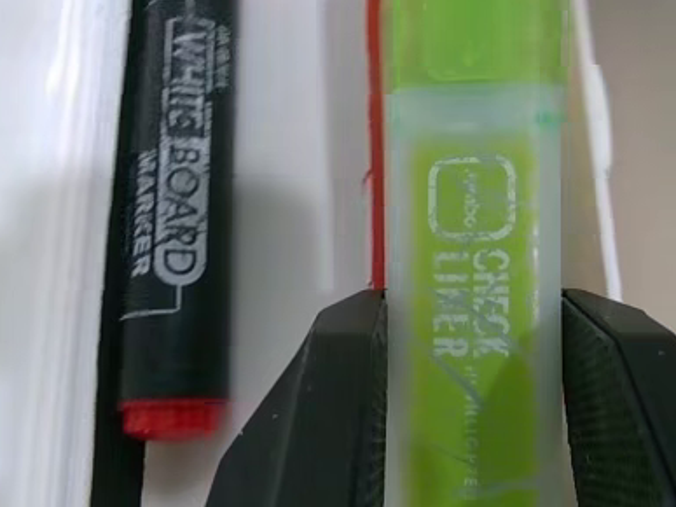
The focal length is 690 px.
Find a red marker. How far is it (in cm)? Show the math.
Location: (180, 156)
Opposite edges: (132, 140), (233, 142)
Span in pixels = √((233 - 132)² + (142 - 140)²) = 101 px
Real span ≈ 1.7 cm
Distance = focal length × real span / span in pixels = 690 × 1.7 / 101 = 11.6 cm
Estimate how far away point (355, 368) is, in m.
0.077
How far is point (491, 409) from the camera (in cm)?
9.1
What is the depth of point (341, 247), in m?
0.112
